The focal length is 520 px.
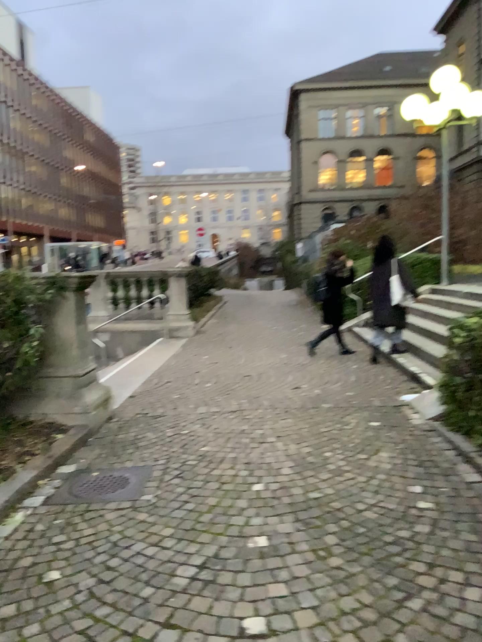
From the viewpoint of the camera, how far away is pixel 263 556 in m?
2.59

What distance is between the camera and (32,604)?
2.30 metres

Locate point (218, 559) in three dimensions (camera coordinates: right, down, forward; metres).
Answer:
(-0.11, 1.21, 2.59)

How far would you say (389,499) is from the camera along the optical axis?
10.3 ft

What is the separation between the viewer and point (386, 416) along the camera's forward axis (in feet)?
15.8

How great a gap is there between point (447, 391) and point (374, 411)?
81 cm

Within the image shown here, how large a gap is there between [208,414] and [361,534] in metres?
2.43

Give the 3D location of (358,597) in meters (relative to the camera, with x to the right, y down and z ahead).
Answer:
(0.50, 1.19, 2.21)

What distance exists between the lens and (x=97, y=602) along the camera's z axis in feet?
7.47

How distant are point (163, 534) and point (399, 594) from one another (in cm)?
127

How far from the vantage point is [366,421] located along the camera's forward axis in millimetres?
4680

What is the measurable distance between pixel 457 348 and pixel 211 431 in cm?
223

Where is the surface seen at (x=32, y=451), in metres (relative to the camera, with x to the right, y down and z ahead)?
(-1.66, 1.10, 4.20)

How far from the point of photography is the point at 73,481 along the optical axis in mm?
3623

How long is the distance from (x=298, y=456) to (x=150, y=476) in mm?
1097

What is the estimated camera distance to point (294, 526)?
2.87 m

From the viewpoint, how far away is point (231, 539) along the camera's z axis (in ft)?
9.12
